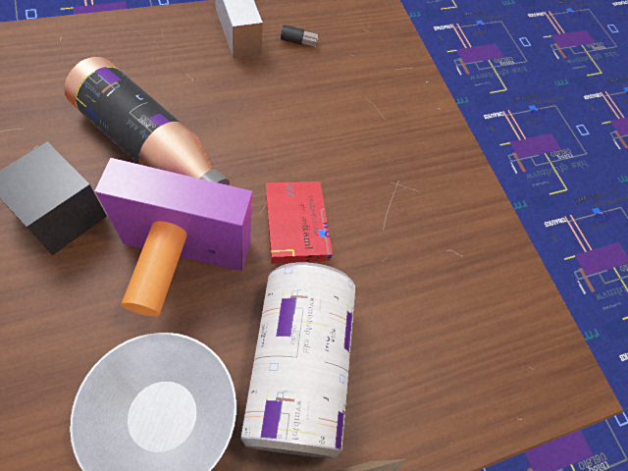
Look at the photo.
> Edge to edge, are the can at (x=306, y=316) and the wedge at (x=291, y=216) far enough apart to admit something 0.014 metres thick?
yes
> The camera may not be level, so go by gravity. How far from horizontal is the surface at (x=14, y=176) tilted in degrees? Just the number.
0
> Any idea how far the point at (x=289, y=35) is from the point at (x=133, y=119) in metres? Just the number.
0.203
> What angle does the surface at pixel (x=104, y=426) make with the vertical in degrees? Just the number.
49
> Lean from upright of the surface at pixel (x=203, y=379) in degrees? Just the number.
49
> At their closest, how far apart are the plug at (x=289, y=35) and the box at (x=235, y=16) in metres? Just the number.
0.025
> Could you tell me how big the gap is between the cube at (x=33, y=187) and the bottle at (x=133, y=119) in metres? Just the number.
0.043
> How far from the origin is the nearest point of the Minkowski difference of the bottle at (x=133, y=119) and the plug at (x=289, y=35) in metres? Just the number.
0.161
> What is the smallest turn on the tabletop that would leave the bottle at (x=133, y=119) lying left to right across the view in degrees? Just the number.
41
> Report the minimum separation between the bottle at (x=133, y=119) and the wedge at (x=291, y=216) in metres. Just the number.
0.036
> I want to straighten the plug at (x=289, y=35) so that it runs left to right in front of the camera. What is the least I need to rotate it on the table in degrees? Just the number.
11
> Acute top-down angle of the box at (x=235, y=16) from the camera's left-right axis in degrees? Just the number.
71
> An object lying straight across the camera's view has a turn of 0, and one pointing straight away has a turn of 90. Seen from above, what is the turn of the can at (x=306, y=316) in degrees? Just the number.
83
